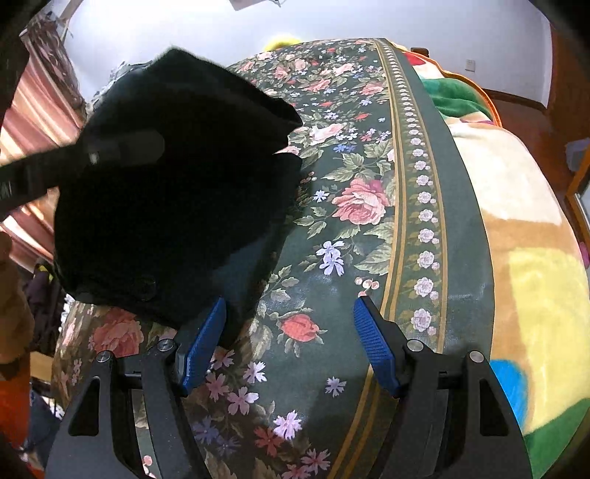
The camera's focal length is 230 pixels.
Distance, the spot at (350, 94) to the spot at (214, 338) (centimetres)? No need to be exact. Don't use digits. forty-two centimetres
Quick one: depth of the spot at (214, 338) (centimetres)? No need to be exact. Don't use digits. nine centimetres
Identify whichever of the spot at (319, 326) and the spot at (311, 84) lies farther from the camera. the spot at (311, 84)
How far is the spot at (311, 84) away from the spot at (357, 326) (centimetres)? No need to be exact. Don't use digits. fifty-three centimetres
